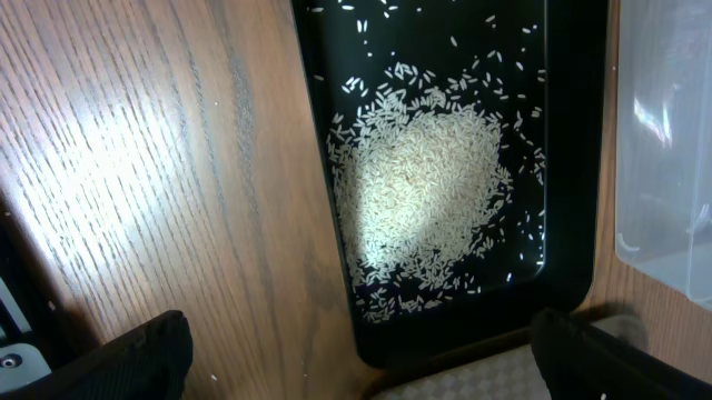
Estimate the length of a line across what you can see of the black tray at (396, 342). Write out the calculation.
Physical span ~ 19.1 cm
Edge pixels: (327, 183), (596, 183)
Span in pixels = 596 - 327 = 269 px
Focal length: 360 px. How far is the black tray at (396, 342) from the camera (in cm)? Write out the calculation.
Distance from the camera = focal length * physical span / span in pixels = 360 * 19.1 / 269 = 25.6 cm
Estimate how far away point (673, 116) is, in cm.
24.3
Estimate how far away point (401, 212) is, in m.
0.263
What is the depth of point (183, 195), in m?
0.228
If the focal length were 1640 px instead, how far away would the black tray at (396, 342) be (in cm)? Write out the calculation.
Distance from the camera = focal length * physical span / span in pixels = 1640 * 19.1 / 269 = 116.4 cm
